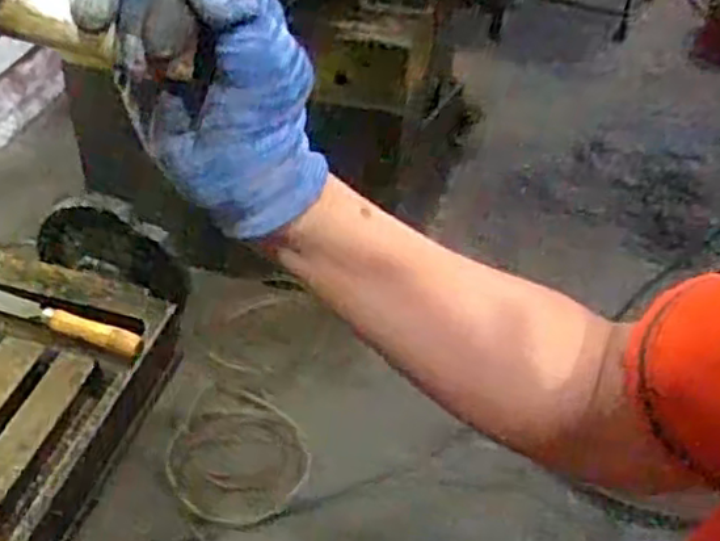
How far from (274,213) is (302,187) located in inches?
0.64

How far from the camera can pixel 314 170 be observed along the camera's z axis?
37.9 centimetres

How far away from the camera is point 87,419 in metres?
0.577

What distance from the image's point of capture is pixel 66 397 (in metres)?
0.590

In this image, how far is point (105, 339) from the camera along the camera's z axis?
616mm

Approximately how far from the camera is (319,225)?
0.393m

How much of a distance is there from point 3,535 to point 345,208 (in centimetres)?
32.1

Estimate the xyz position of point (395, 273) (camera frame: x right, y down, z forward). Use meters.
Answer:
(0.015, 0.002, 0.410)

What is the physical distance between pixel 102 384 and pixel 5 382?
0.075m

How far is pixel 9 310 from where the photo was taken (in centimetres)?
66.0

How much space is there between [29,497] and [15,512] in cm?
1.4

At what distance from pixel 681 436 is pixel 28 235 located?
2.306m

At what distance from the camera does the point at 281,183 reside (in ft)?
1.200

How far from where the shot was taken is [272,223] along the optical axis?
1.227 ft

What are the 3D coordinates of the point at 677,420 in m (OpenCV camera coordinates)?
(0.131, 0.065, 0.389)

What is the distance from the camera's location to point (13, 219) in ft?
7.882

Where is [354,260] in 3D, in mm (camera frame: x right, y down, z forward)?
(-4, -4, 403)
